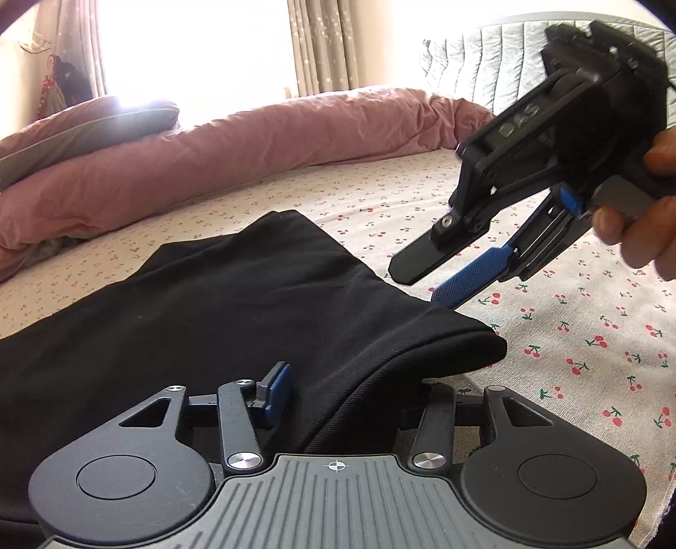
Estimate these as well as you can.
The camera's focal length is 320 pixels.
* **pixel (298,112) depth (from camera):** 61.9 centimetres
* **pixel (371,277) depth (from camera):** 20.9 centimetres
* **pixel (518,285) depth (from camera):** 21.2 centimetres
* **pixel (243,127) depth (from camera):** 56.2 centimetres
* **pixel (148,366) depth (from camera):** 15.9 centimetres
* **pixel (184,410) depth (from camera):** 8.2 centimetres
